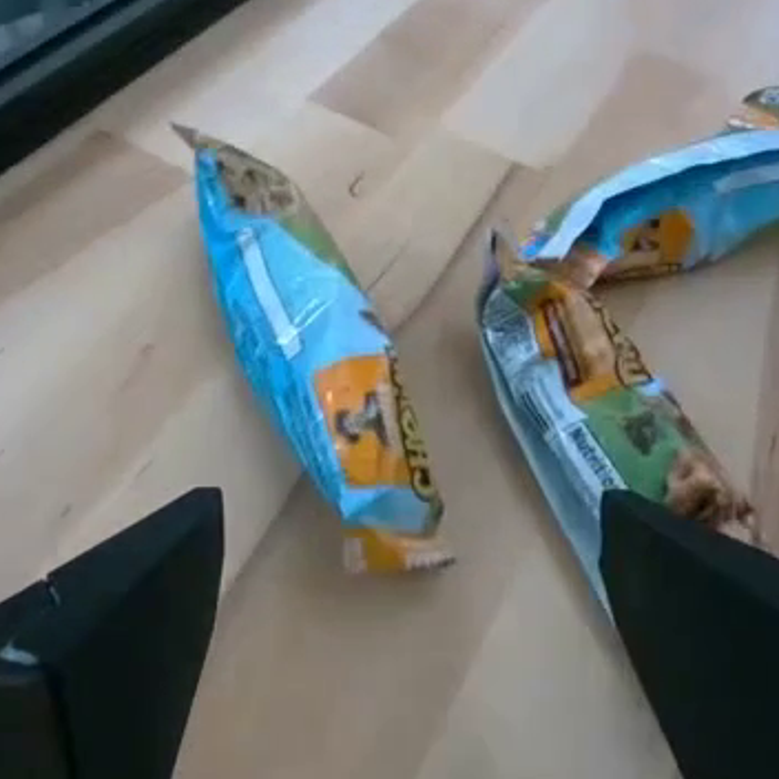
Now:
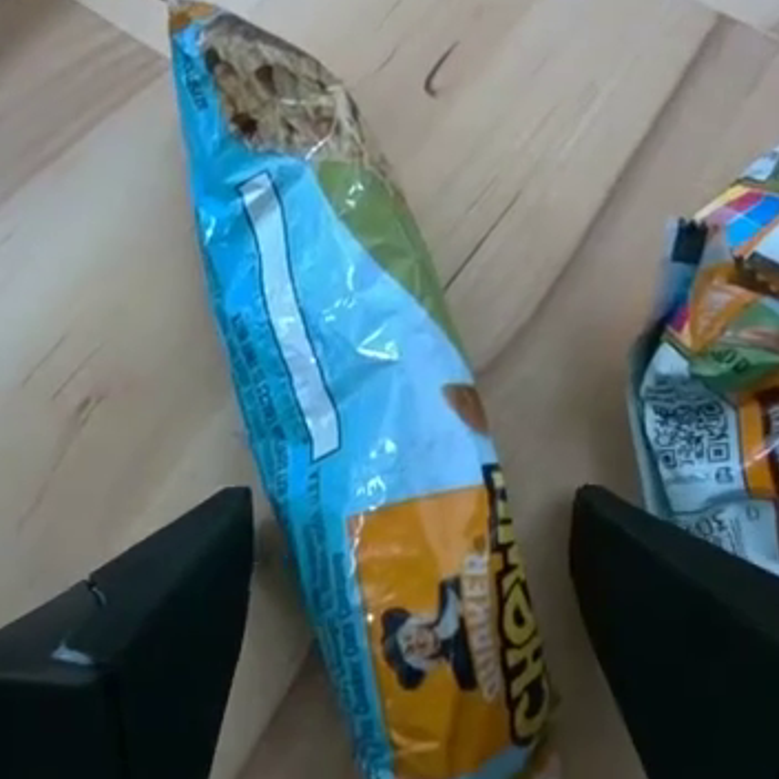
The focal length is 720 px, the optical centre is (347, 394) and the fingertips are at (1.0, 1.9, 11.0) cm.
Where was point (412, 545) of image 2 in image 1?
[347, 380]
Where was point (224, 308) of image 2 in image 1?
[226, 297]
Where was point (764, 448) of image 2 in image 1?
[547, 330]
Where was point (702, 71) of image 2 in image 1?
[506, 189]
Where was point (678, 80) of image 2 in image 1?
[493, 193]
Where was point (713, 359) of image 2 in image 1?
[515, 281]
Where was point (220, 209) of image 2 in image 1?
[222, 247]
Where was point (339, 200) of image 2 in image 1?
[295, 232]
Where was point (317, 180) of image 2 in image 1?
[281, 227]
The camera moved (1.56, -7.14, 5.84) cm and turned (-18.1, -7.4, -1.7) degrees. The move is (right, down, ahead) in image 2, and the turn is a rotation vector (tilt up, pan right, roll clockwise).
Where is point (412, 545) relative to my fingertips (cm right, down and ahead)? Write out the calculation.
Same point in image 1: (347, 380)
Lens distortion: small
With the camera's turn undone = (347, 380) rotated by (18.1, 7.4, 1.7) degrees = (448, 143)
Shift in y = 143 − 545 = -402 px
Pixels from centre = 143 − 394 = -251 px
Depth = (focal length × move down − pixels from centre × move ahead) ÷ shift = (720 × (-7.14) − (-251) × 5.84) ÷ (-402) = (-5140.8 − (-1465.84)) ÷ (-402) = -3674.96 ÷ (-402) = 9.1 cm
Right of the camera = (x − centre x) × depth ÷ focal length = (412 − 347) × 9.1 ÷ 720 = 0.8 cm
Down from the camera = (y − centre y) × depth ÷ focal length = (545 − 394) × 9.1 ÷ 720 = 1.9 cm
Offset = (right, down, depth) − fingertips = (0.8, 1.9, 9.1) − (1.0, 1.9, 11.0) = (-0.2, 0.0, -1.9) cm
If I closed now, would that point be between the fingertips? yes
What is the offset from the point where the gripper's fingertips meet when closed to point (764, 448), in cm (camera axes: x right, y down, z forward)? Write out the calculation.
Same point in image 1: (547, 330)
Lens distortion: small
With the camera's turn undone = (547, 330) rotated by (18.1, 7.4, 1.7) degrees = (680, 84)
Shift in y = 84 − 448 = -364 px
Pixels from centre = 84 − 394 = -310 px
Depth = (focal length × move down − pixels from centre × move ahead) ÷ shift = (720 × (-7.14) − (-310) × 5.84) ÷ (-364) = (-5140.8 − (-1810.4)) ÷ (-364) = -3330.4 ÷ (-364) = 9.1 cm
Right of the camera = (x − centre x) × depth ÷ focal length = (764 − 347) × 9.1 ÷ 720 = 5.3 cm
Down from the camera = (y − centre y) × depth ÷ focal length = (448 − 394) × 9.1 ÷ 720 = 0.7 cm
Offset = (right, down, depth) − fingertips = (5.3, 0.7, 9.1) − (1.0, 1.9, 11.0) = (4.3, -1.2, -1.9) cm
If I closed now, would that point be between the fingertips? maybe
